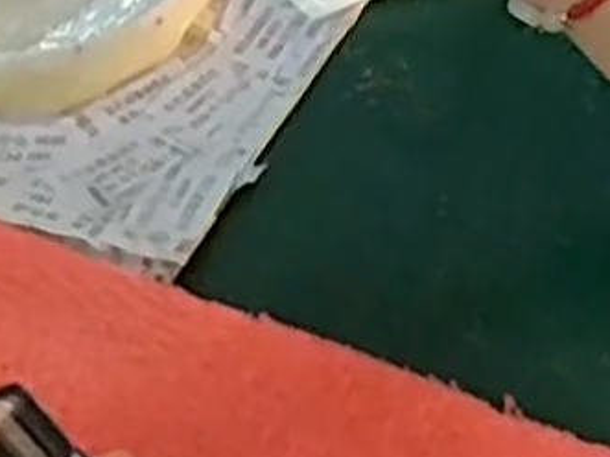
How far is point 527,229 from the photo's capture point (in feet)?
1.097

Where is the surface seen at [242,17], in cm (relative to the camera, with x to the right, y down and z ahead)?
(-2.0, -6.7, 38.3)

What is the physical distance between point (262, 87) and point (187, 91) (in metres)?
0.022

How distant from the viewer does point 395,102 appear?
0.365 m

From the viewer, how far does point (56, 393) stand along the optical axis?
0.884ft

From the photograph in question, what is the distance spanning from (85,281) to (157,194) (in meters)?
0.041

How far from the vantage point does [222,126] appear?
0.347 meters

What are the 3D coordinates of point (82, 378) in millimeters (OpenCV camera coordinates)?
(-49, 33, 273)

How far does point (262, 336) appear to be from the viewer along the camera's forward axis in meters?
0.284

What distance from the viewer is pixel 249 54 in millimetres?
371

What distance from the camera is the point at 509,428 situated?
0.271 m

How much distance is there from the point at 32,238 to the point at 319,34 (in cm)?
12.2

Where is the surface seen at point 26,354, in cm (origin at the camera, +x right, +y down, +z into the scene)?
(-6.2, 2.8, 27.6)

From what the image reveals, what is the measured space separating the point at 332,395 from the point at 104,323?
0.056 meters

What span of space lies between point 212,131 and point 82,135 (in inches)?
1.43

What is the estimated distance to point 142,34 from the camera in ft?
1.154

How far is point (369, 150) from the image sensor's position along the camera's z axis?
0.349 meters

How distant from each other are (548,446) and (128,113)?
0.153 metres
